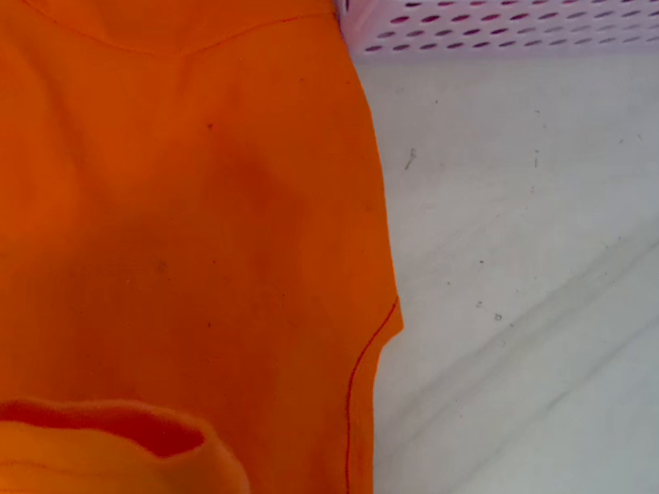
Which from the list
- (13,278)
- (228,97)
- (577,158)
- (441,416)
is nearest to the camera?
(13,278)

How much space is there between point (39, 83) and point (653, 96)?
34.7cm

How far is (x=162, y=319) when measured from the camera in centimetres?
25.3

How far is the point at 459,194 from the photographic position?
0.31 m

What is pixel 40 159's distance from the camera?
9.48 inches

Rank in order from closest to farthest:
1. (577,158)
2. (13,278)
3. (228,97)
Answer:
(13,278), (228,97), (577,158)

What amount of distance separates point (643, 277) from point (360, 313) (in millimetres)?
171

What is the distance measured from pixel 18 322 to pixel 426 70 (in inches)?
9.68

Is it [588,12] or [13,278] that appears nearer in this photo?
[13,278]

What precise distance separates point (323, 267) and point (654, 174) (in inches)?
8.25

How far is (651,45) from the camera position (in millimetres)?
342

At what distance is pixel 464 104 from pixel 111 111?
19.3 centimetres

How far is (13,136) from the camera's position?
0.24 meters

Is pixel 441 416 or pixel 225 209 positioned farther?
pixel 441 416

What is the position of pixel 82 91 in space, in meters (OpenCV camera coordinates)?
(-0.123, -0.072, 0.251)

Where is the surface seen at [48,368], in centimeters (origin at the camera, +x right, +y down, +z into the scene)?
(-13.1, 5.2, 23.4)

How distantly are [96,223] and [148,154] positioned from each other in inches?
1.62

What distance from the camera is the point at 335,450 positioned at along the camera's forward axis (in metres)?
0.27

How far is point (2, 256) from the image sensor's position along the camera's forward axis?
0.23 metres

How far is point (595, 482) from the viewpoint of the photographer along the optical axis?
12.38 inches

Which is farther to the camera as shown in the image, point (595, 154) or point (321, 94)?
point (595, 154)

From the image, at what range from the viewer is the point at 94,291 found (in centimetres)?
24.4

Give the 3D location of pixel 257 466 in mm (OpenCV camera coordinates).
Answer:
(-36, 97, 258)
